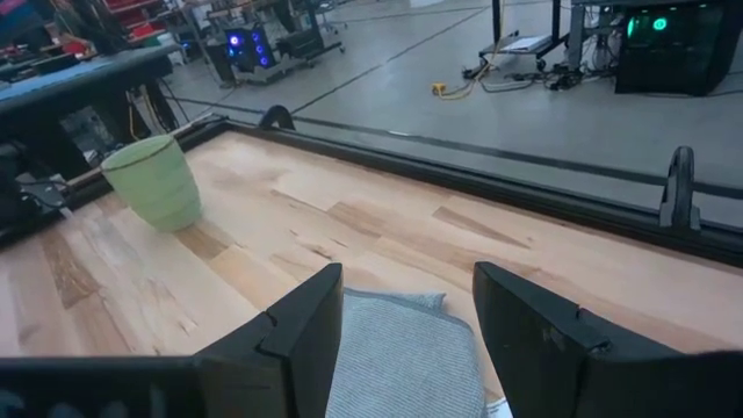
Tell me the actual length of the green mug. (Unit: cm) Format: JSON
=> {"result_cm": 12.0}
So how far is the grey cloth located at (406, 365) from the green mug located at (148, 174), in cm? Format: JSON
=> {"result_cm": 36.4}
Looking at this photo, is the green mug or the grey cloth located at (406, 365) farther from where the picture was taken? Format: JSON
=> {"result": "green mug"}
